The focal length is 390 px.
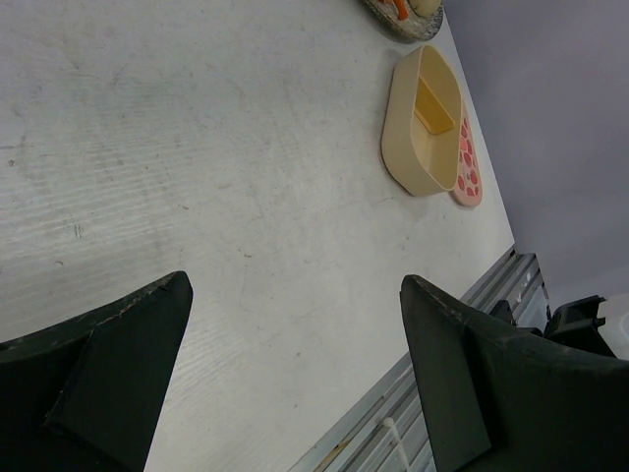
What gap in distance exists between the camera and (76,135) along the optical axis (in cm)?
21.7

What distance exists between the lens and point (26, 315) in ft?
0.615

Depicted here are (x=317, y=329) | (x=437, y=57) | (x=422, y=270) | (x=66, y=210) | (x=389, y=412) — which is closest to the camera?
(x=66, y=210)

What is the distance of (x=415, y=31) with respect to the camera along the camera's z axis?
514 millimetres

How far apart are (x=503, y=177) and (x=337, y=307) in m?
0.525

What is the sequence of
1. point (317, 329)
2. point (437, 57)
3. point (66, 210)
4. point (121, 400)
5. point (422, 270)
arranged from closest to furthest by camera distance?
point (121, 400) < point (66, 210) < point (317, 329) < point (422, 270) < point (437, 57)

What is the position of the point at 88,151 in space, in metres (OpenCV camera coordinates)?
(-0.126, -0.051, 0.220)

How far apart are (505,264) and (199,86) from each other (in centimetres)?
59.1

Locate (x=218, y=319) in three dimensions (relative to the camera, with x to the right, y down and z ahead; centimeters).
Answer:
(-5.9, 5.3, 25.9)

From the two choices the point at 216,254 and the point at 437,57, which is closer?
the point at 216,254

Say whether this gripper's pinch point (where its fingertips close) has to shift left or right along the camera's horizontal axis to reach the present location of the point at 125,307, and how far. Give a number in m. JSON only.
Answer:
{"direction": "left", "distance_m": 0.044}

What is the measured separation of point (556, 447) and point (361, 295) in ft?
1.002

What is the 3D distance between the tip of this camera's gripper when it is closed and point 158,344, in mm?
53

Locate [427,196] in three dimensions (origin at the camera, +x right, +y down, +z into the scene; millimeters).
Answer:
(151, -55, 486)

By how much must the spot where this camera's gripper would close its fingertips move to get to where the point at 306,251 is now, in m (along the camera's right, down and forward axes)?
(0.004, -0.007, 0.176)

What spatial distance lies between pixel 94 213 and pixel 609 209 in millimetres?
735

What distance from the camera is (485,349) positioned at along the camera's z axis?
0.079m

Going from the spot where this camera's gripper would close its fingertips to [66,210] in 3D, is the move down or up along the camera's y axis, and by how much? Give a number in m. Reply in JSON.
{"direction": "up", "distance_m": 0.032}

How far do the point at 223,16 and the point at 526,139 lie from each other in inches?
22.47

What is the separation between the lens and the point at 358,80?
425 mm

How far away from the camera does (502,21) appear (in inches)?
24.79

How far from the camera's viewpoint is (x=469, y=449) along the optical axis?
0.086 metres

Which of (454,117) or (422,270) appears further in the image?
(454,117)

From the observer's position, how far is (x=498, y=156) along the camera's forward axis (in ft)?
2.293

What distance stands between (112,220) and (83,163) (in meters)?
0.036

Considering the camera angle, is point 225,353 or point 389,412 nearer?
point 225,353

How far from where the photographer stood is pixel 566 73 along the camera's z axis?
598 millimetres
